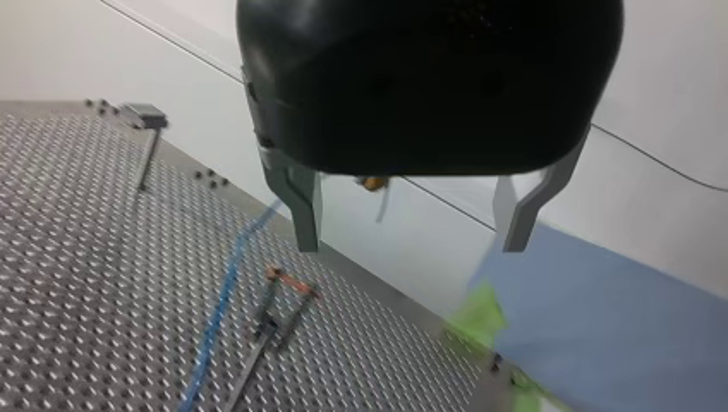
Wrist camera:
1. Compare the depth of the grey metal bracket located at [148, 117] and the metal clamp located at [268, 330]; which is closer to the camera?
The metal clamp
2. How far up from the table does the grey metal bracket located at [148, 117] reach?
Roughly 116 millimetres
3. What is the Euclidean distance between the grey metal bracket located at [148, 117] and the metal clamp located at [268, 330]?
Roughly 379 millimetres
